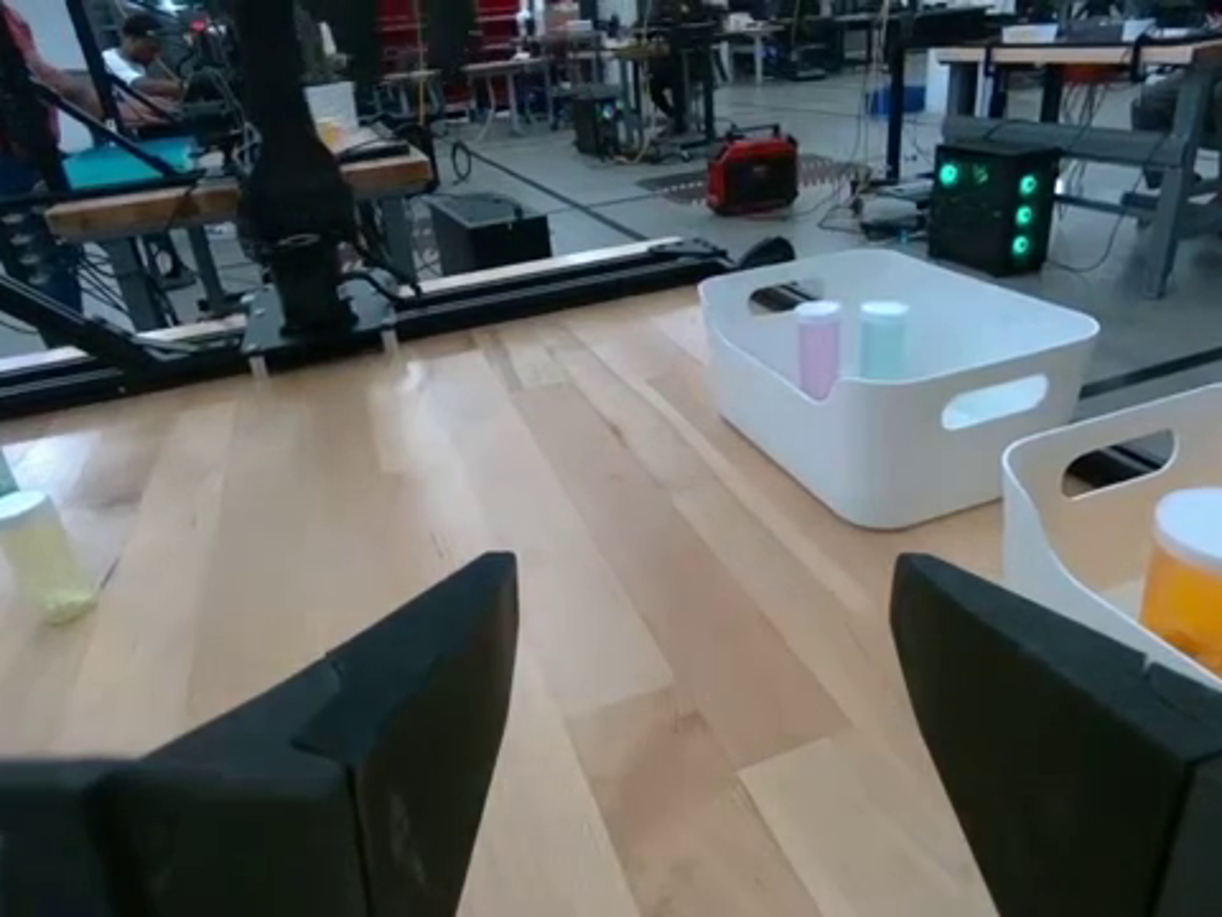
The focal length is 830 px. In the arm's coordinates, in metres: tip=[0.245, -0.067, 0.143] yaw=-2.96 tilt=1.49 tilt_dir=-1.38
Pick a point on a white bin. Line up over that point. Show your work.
White bin: at (889, 447)
Going straight down, the gripper lands: below the image
Error right in the image ~ 0.095 m
Error up in the image ~ 0.248 m
Image right, in the arm's axes = (cos(yaw), sin(yaw)) = (cos(-2.96), sin(-2.96)) = (-0.984, -0.181)
Image up, in the arm's axes = (-sin(yaw), cos(yaw)) = (0.181, -0.984)
Move = error right * image right + error up * image up = 0.095 * (-0.984, -0.181) + 0.248 * (0.181, -0.984) = (-0.049, -0.261) m
Target = tip + move = (0.245, -0.067) + (-0.049, -0.261) = (0.196, -0.328) m
Length of the move = sqrt((-0.049)**2 + (-0.261)**2) = 0.266 m
Already lined up (within 0.02 m)? 0.266 >= 0.02, so no
